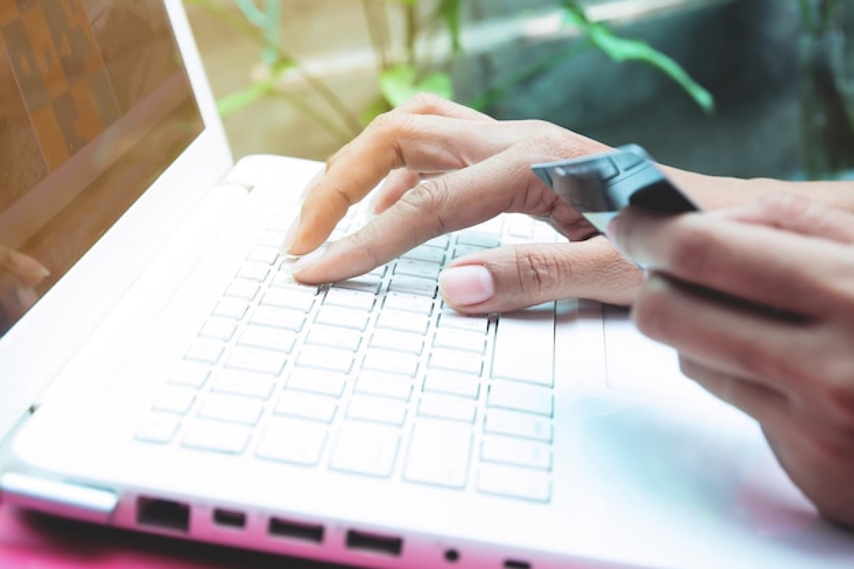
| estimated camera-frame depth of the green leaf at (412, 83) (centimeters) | 48.7 |
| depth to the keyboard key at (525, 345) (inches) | 11.0 |
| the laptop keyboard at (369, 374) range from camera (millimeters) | 258 |
